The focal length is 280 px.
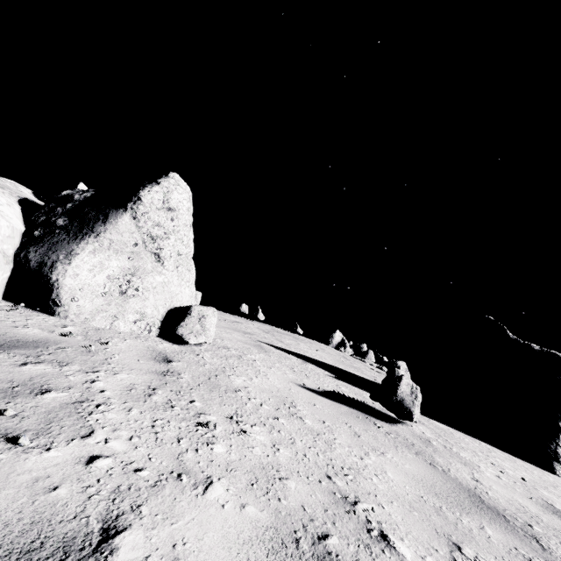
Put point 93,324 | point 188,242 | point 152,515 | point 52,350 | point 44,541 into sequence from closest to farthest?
1. point 44,541
2. point 152,515
3. point 52,350
4. point 93,324
5. point 188,242

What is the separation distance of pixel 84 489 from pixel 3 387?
0.99 metres

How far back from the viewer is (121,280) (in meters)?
3.65

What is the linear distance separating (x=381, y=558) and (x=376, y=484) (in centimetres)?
77

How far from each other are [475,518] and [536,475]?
11.0 feet

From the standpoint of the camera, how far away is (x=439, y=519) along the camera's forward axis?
181cm

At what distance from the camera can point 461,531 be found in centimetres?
176

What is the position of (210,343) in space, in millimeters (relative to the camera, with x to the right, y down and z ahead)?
(-1068, 960, 4297)

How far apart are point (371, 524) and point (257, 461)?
702 millimetres

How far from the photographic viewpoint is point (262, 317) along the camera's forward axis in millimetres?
13969

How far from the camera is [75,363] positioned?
2229 mm

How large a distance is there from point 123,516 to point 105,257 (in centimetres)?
320

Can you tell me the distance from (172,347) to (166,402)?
1628 millimetres

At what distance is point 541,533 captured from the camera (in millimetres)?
2125

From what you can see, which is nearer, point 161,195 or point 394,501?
point 394,501

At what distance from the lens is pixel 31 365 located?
1984mm

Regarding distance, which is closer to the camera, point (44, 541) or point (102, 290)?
point (44, 541)

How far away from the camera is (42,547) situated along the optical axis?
856mm

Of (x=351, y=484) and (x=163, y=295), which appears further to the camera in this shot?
(x=163, y=295)

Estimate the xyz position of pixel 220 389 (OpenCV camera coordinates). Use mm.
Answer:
(-585, 1064, 2734)

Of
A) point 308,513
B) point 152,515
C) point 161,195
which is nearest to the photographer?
point 152,515

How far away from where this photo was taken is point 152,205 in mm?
3809

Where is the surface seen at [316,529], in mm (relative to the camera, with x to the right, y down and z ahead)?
(168, 1177, 1324)
